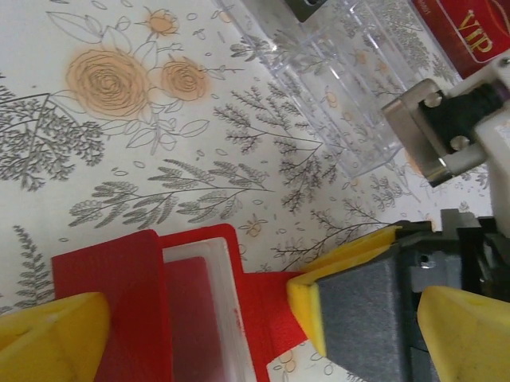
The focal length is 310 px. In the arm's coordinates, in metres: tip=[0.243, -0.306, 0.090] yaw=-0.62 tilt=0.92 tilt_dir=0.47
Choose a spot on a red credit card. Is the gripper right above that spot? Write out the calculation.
Red credit card: pixel (470, 30)
Where the gripper would land: (191, 302)
Offset right in the picture: about 0.153 m
Offset up in the picture: about 0.167 m
Picture right, in the arm's axes = (cos(yaw), sin(yaw)) = (cos(-0.62), sin(-0.62)) = (0.814, -0.581)
Picture up, in the arm's axes = (-sin(yaw), cos(yaw)) = (0.581, 0.814)
Move = offset right * picture right + offset up * picture up = 0.153 * (0.814, -0.581) + 0.167 * (0.581, 0.814) = (0.222, 0.047) m
Target = tip + move = (0.243, -0.306) + (0.222, 0.047) = (0.465, -0.259) m
Distance to move = sqrt(0.222^2 + 0.047^2) = 0.227 m
Lined up (within 0.02 m)? 0.227 >= 0.02, so no
